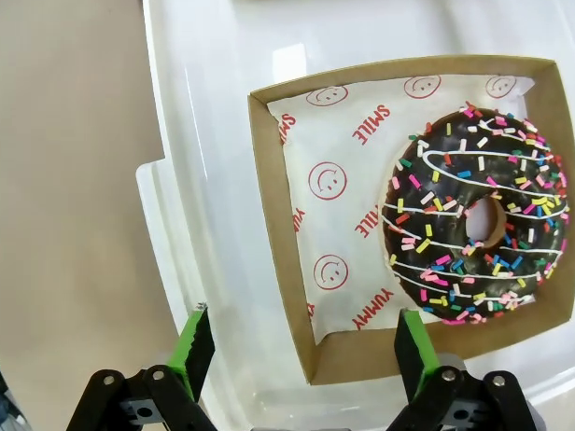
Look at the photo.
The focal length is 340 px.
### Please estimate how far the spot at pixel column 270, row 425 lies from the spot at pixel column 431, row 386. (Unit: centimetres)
12.2 centimeters

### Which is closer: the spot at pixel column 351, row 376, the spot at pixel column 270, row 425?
The spot at pixel column 351, row 376

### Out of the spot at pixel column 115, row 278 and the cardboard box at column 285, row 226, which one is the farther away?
The spot at pixel column 115, row 278

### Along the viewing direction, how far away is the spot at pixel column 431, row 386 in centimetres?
8.1 centimeters

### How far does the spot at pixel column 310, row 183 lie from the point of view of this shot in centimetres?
15.6 centimeters

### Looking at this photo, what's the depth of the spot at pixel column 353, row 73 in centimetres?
12.8 centimeters

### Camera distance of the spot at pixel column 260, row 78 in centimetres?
15.4 centimeters

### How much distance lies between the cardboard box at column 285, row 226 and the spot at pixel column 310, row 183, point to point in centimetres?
2.4 centimeters

